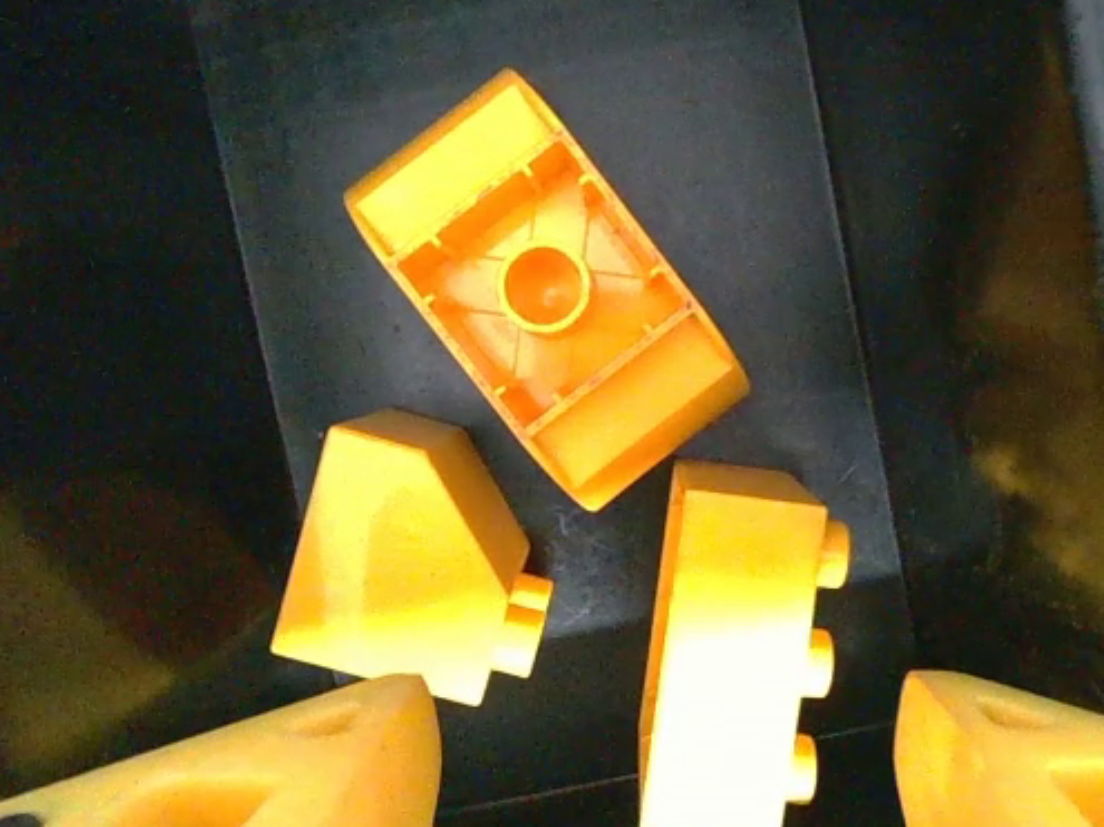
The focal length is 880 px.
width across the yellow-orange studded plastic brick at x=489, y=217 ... 3.1 centimeters.
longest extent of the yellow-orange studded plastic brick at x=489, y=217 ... 5.8 centimeters.
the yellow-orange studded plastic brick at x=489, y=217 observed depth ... 12.5 centimeters.
